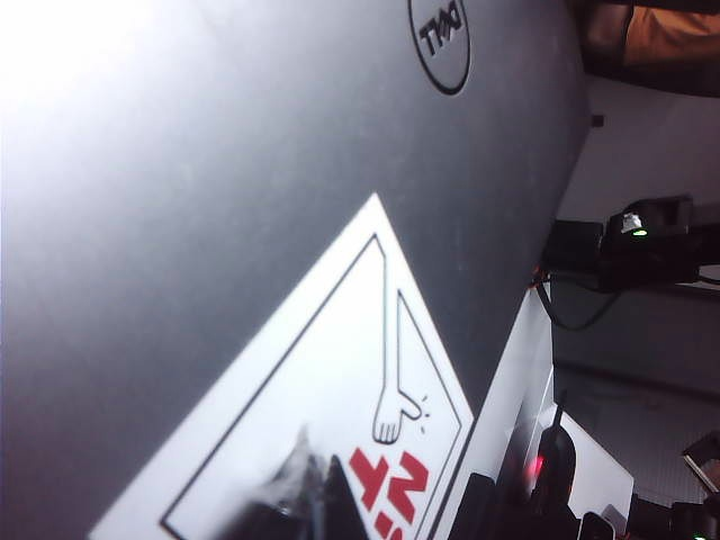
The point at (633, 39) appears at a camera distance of 101.8 centimeters.
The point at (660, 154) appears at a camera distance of 263.7 centimeters.
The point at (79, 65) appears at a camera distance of 7.8 centimeters.
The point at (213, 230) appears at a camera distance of 9.8 centimeters.
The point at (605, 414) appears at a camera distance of 254.5 centimeters.
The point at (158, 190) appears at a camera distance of 8.8 centimeters.
